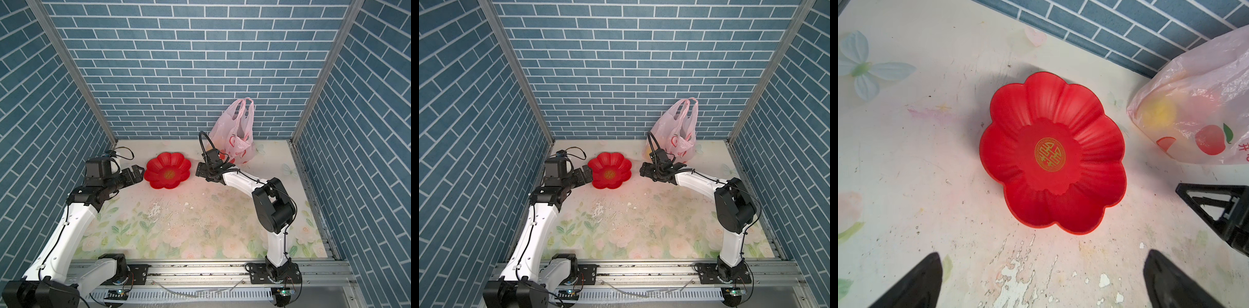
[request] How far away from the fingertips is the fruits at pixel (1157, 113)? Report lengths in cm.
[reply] 44.7 cm.
